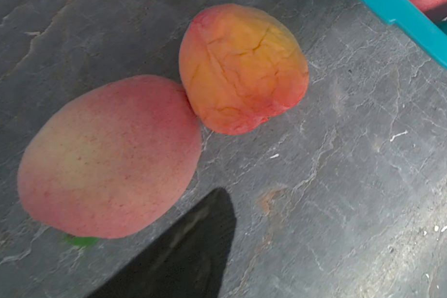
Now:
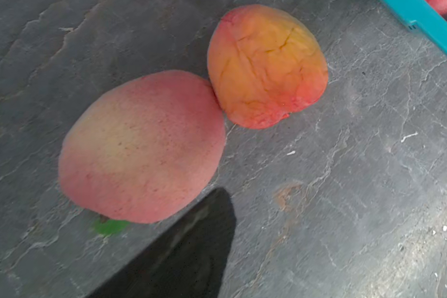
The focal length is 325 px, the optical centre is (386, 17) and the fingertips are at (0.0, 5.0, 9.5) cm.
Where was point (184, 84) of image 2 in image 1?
[152, 91]
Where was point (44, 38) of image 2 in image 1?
[9, 43]
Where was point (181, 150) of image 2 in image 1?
[148, 162]
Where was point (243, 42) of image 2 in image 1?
[214, 46]
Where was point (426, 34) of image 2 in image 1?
[407, 33]
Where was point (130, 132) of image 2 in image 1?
[91, 146]
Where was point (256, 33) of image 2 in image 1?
[228, 35]
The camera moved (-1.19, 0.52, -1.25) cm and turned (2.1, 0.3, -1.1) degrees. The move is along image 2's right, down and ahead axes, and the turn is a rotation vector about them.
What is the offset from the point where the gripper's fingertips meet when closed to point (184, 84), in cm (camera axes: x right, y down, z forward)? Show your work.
In image 1: (152, 91)
Lens distortion: small
With the camera's turn undone = (152, 91) rotated by (-2.1, -0.3, 1.1) degrees = (146, 99)
Shift in x = 146 - 184 = -38 px
Pixels from centre = 146 - 386 = -240 px
Depth = (focal length × move right - pixels from centre × move ahead) / shift = (325 × (-1.19) - (-240) × (-1.25)) / (-38) = (-386.75 - 300) / (-38) = -686.75 / (-38) = 18.1 cm
Right of the camera ≈ -11.3 cm
Down from the camera ≈ 3.5 cm
Offset = (right, down, depth) - fingertips = (-11.3, 3.5, 18.1) - (0.0, 5.0, 9.5) = (-11.3, -1.5, 8.6) cm
Is that point where the fingertips would close? no
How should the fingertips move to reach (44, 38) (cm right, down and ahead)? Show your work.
In image 1: (9, 43)
Lens distortion: small
With the camera's turn undone = (9, 43) rotated by (-2.1, -0.3, 1.1) degrees = (3, 48)
Shift in x = 3 - 44 = -41 px
Pixels from centre = 3 - 386 = -383 px
Depth = (focal length × move right - pixels from centre × move ahead) / shift = (325 × (-1.19) - (-383) × (-1.25)) / (-41) = (-386.75 - 478.75) / (-41) = -865.5 / (-41) = 21.1 cm
Right of the camera = (x - centre x) × depth / focal length = (44 - 386) × 21.1 / 325 = -22.2 cm
Down from the camera = (y - centre y) × depth / focal length = (38 - 17) × 21.1 / 325 = 1.4 cm
Offset = (right, down, depth) - fingertips = (-22.2, 1.4, 21.1) - (0.0, 5.0, 9.5) = (-22.2, -3.6, 11.6) cm
Is that point where the fingertips would close? no
